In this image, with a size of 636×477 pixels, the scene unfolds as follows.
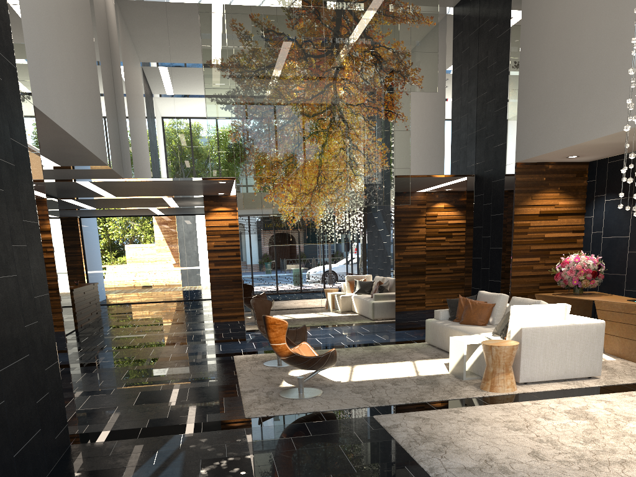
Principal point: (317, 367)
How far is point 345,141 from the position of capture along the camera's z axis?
8.35 m

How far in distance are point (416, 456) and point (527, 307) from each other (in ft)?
9.46

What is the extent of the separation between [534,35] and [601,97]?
1.96 metres

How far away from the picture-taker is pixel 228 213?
11914 millimetres

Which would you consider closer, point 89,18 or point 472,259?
point 89,18

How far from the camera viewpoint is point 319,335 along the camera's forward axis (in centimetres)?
987

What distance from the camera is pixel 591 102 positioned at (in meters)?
6.72

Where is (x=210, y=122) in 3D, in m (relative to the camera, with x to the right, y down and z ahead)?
(-1.60, -3.62, 7.93)

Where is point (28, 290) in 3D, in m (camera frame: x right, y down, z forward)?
(-2.10, -0.56, 3.89)

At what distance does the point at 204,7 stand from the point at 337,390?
589 cm

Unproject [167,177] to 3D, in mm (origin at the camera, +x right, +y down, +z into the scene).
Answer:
(-2483, -3120, 8829)

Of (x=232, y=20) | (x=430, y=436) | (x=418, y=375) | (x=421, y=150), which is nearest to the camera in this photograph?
(x=430, y=436)

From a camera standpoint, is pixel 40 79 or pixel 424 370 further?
pixel 424 370

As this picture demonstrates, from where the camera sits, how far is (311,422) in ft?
16.5

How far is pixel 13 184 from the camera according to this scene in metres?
3.76

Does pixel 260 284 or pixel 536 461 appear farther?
pixel 260 284

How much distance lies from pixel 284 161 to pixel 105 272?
11.2 meters

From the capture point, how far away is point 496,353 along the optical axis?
224 inches

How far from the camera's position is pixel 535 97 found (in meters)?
7.84

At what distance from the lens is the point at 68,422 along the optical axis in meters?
4.62

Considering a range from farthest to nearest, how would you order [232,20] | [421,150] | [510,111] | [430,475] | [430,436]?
[421,150], [510,111], [232,20], [430,436], [430,475]

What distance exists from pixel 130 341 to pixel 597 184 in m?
8.45

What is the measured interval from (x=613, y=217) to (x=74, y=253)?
1500cm
